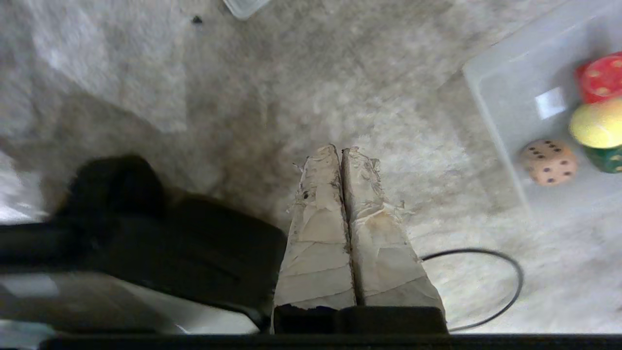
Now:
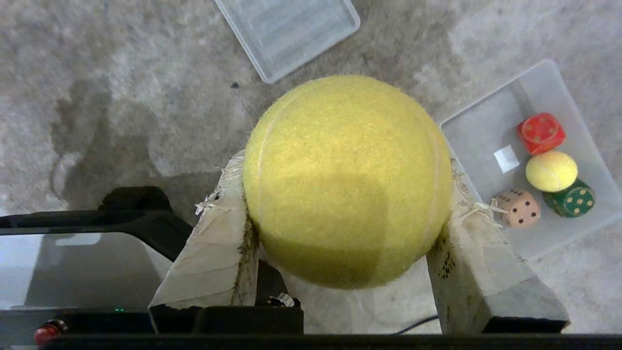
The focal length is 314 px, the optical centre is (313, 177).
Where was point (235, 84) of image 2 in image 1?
[197, 19]
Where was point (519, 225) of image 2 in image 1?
[548, 184]
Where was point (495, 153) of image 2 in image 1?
[538, 97]
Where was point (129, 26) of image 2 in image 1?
out of view
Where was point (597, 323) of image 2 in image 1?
[596, 254]
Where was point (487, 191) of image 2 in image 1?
[516, 140]
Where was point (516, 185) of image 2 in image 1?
[555, 134]
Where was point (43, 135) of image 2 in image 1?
out of view
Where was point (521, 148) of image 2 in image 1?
[573, 92]
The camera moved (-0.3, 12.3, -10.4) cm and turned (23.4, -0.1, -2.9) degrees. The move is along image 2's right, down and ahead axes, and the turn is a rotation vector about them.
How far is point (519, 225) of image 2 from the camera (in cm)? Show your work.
In image 1: (548, 184)
Lens distortion: small
Without the rotation = (548, 184) rotated by (-23.4, 0.1, 2.9) degrees = (570, 335)
Shift in y = 335 - 225 = 110 px
Pixels from centre = 335 - 177 = 158 px
Depth = (focal length * move down - pixels from centre * move ahead) / shift = (314 * 12.3 - 158 * (-10.4)) / 110 = (3862.2 - (-1643.2)) / 110 = 5505.4 / 110 = 50.0 cm
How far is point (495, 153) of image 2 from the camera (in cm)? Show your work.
In image 1: (538, 97)
Lens distortion: small
Without the rotation = (538, 97) rotated by (-23.4, 0.1, 2.9) degrees = (537, 239)
Shift in y = 239 - 153 = 86 px
Pixels from centre = 239 - 177 = 62 px
Depth = (focal length * move down - pixels from centre * move ahead) / shift = (314 * 12.3 - 62 * (-10.4)) / 86 = (3862.2 - (-644.8)) / 86 = 4507 / 86 = 52.4 cm
